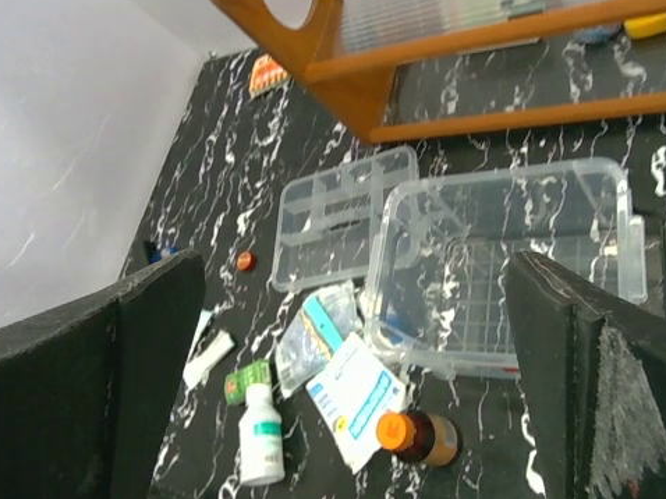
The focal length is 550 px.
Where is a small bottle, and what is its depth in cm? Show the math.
Pixel: (415, 435)
Edges: (414, 461), (422, 412)
Size in pixels = √((422 - 414)² + (461 - 412)²) = 50 px
True size ≈ 4.0 cm
Distance = focal length × true size / size in pixels = 550 × 4.0 / 50 = 44.0 cm
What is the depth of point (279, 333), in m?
0.68
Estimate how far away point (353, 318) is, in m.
0.62
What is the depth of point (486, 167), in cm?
62.9
